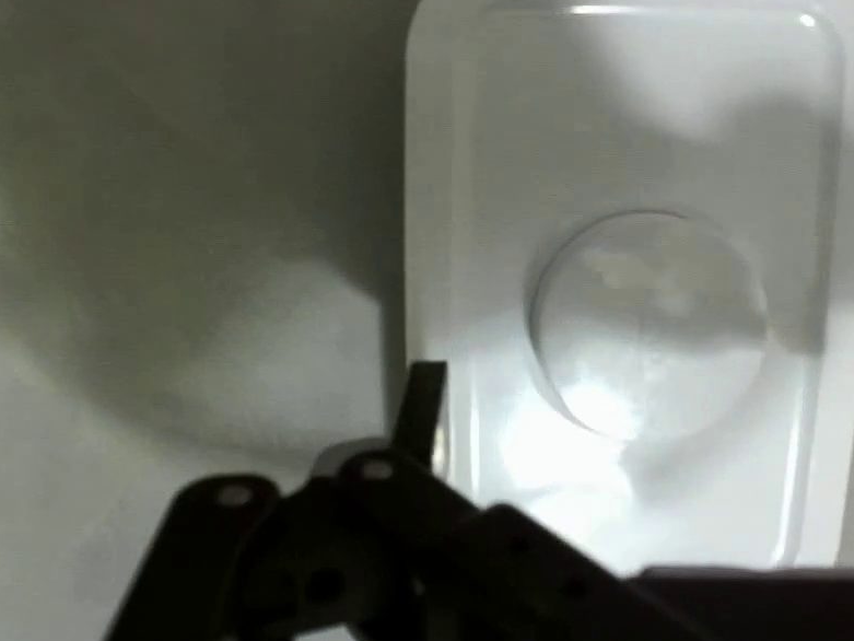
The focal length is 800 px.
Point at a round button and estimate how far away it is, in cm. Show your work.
Location: (650, 299)
Endpoints: (530, 325), (764, 325)
Apparent size = 764 − 530 = 234 px
Real size ≈ 6.3 cm
Depth = focal length × real size / apparent size = 800 × 6.3 / 234 = 21.5 cm
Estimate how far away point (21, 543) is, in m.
0.215
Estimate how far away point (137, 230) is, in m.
0.198
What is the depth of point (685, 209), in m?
0.208
